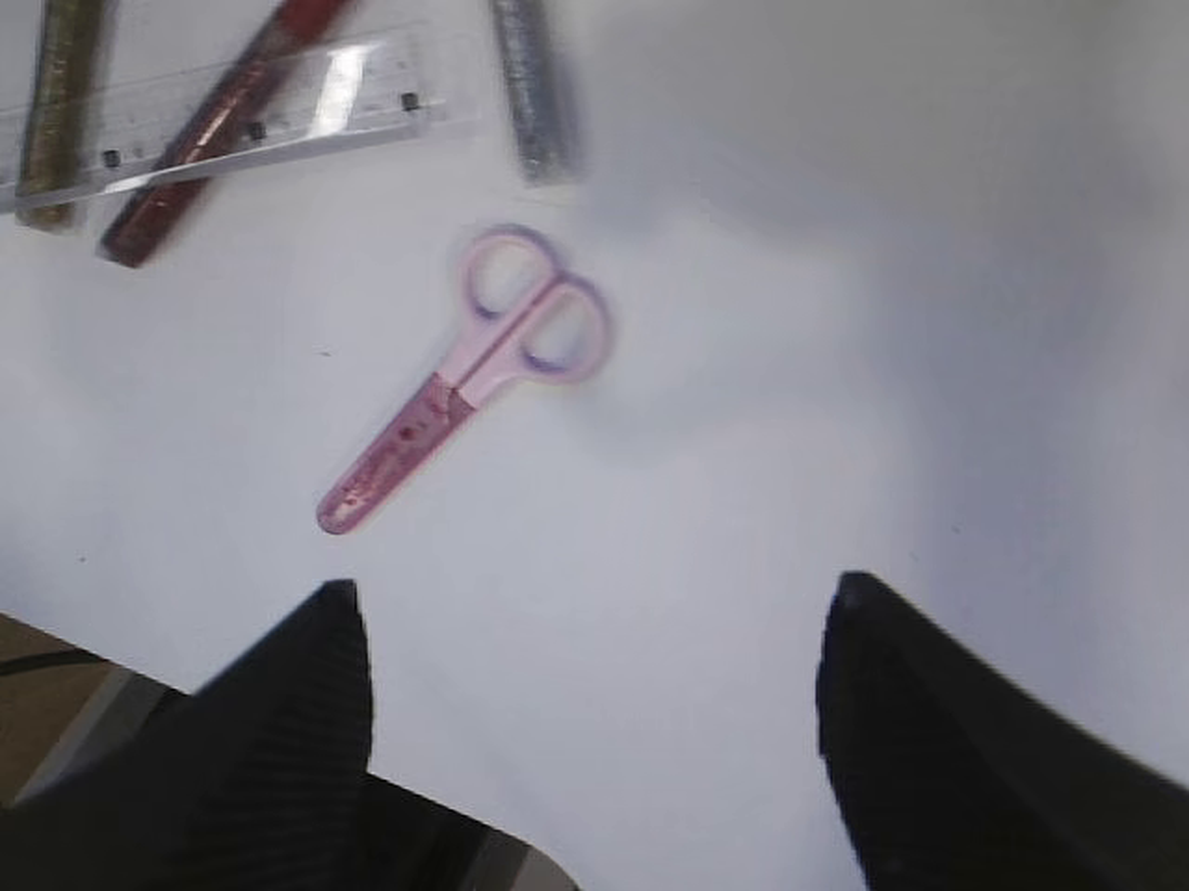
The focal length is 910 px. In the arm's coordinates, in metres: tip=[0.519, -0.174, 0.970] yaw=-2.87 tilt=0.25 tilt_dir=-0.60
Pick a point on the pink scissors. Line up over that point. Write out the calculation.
Pink scissors: at (476, 368)
Spot straight below the gripper: (667, 361)
Error right in the image: about -0.061 m
Error up in the image: about -0.004 m
Image right, in the arm's axes = (cos(yaw), sin(yaw)) = (cos(-2.87), sin(-2.87)) = (-0.963, -0.268)
Image up, in the arm's axes = (-sin(yaw), cos(yaw)) = (0.268, -0.963)
Move = error right * image right + error up * image up = -0.061 * (-0.963, -0.268) + (-0.004) * (0.268, -0.963) = (0.058, 0.020) m
Goal = tip + move = (0.519, -0.174) + (0.058, 0.020) = (0.577, -0.154) m
Distance to move = sqrt(0.058^2 + 0.020^2) = 0.061 m
Already lined up (within 0.02 m)? 0.061 >= 0.02, so no
